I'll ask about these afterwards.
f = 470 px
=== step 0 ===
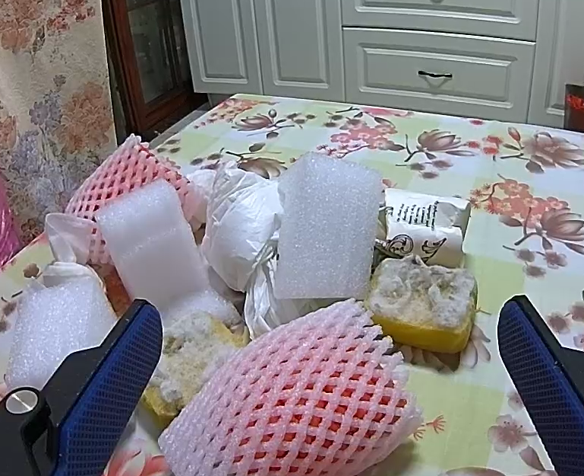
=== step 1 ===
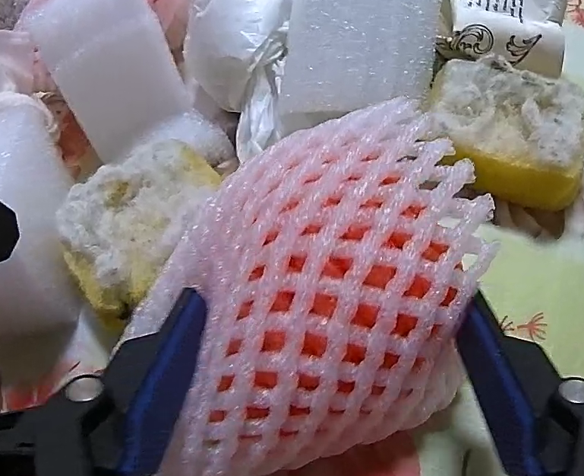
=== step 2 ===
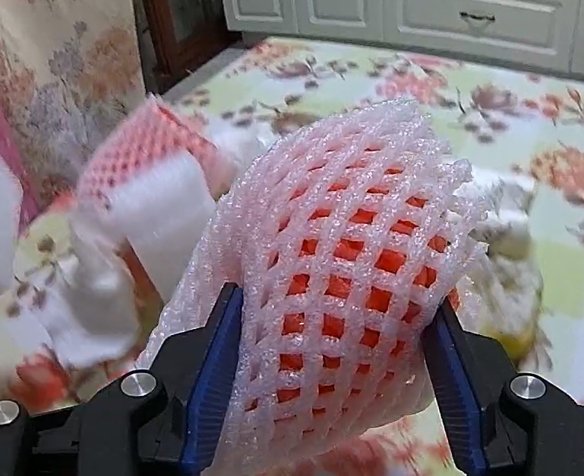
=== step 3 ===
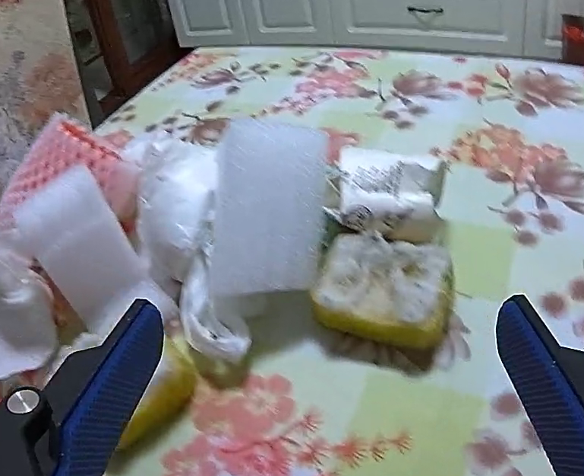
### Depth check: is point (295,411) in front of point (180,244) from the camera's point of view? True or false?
True

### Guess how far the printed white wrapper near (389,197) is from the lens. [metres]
0.243

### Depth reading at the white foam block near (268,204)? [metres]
0.228

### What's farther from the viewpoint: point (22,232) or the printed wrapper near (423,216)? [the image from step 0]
point (22,232)

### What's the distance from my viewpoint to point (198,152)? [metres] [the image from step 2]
0.278

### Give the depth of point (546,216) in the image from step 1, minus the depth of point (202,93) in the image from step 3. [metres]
-0.316

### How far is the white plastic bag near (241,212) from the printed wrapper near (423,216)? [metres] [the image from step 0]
0.119

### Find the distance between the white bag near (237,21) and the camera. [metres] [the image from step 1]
0.181

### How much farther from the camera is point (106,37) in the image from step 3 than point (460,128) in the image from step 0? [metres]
1.334

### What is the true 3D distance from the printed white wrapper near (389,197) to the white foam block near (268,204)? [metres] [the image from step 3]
0.065

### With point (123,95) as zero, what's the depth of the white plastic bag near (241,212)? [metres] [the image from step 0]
-1.707

